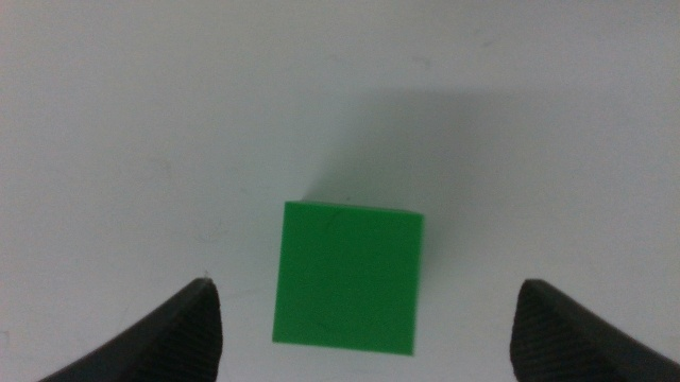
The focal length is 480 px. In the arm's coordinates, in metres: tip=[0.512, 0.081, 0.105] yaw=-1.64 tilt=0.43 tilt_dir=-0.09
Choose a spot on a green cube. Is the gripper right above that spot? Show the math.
Green cube: at (347, 277)
Going straight down, the gripper lands at: (355, 298)
Offset right in the image ~ -0.002 m
Offset up in the image ~ 0.007 m
Image right, in the arm's axes = (cos(yaw), sin(yaw)) = (cos(-1.64), sin(-1.64)) = (-0.069, -0.998)
Image up, in the arm's axes = (-sin(yaw), cos(yaw)) = (0.998, -0.069)
Move = offset right * image right + offset up * image up = -0.002 * (-0.069, -0.998) + 0.007 * (0.998, -0.069) = (0.007, 0.002) m
New position = tip + move = (0.512, 0.081) + (0.007, 0.002) = (0.519, 0.083) m
Length of the move = sqrt(0.007**2 + 0.002**2) = 0.007 m
Lined up (within 0.02 m)? 0.007 < 0.02, so yes
